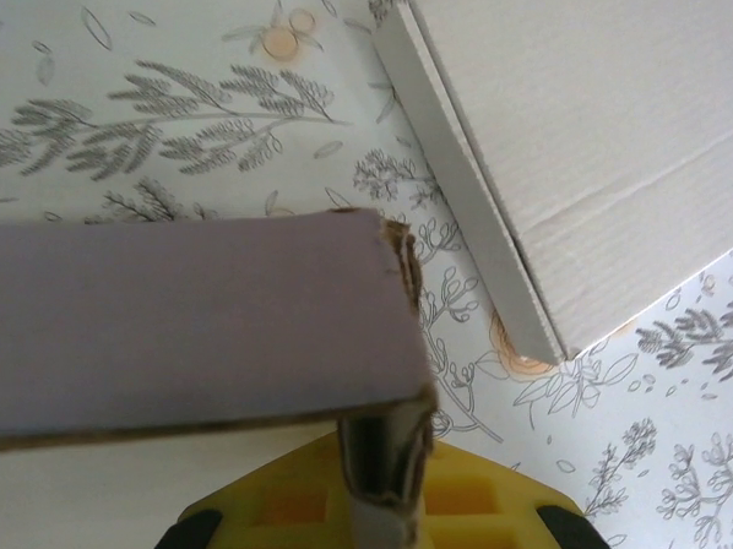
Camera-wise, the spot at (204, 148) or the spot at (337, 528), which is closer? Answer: spot at (337, 528)
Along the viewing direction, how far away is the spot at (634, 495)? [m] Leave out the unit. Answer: 0.210
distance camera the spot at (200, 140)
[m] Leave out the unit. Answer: 0.156
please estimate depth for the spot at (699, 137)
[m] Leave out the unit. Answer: 0.174
